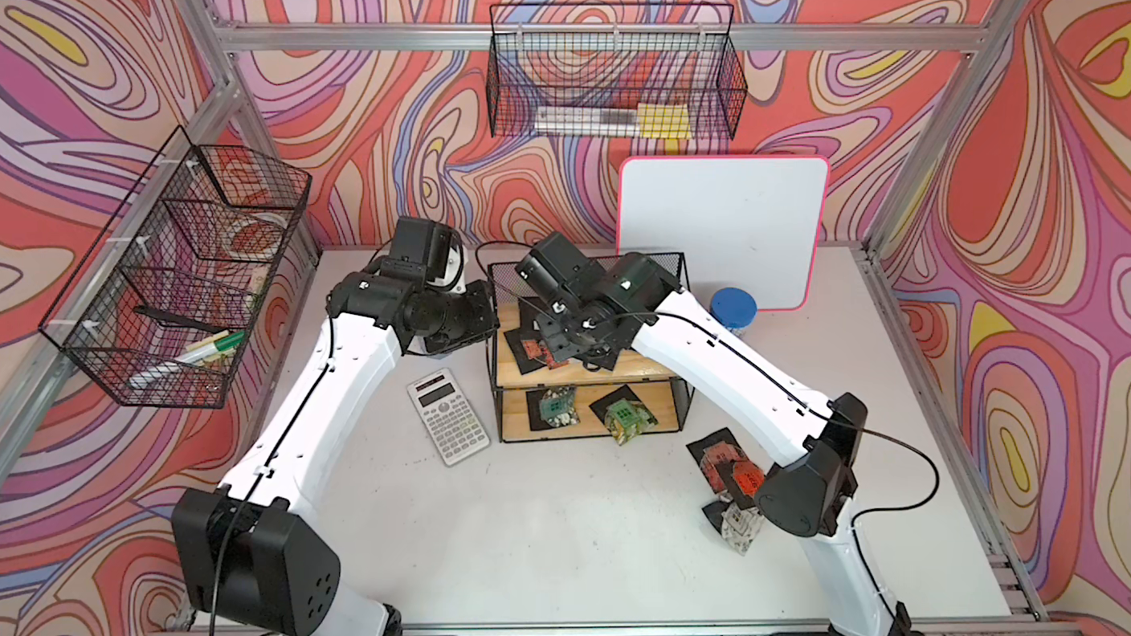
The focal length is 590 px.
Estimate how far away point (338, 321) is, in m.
0.530
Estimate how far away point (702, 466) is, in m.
0.923
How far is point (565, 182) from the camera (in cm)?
115.1
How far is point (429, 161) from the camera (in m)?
1.101
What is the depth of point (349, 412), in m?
0.494
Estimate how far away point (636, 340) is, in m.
0.557
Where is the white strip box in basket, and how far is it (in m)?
(551, 123), 0.836 m
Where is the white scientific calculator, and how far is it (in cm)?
(445, 412), 97.1 cm
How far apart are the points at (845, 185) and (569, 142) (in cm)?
55.2
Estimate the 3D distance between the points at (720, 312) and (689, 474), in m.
0.261
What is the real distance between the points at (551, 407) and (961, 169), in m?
0.817
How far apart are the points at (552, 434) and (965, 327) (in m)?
0.717
